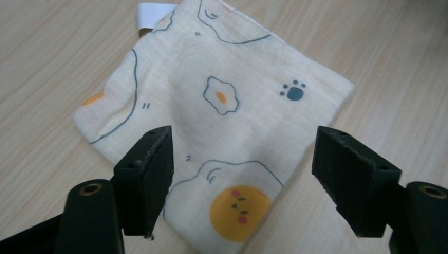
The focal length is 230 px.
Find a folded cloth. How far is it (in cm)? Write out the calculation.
Pixel: (217, 122)
Opposite edges: (123, 61), (289, 177)
Size in the image = √((289 - 123)² + (177 - 61)²) = 203 px
Physical size ≈ 13.9 cm
Distance = focal length · physical size / size in the image = 230 · 13.9 / 203 = 15.7 cm
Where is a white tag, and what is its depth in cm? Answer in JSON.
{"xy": [153, 13], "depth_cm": 20.1}
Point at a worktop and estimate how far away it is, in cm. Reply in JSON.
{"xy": [53, 64], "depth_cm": 19.3}
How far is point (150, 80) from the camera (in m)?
0.163
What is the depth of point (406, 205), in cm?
6.1
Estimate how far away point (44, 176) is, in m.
0.159
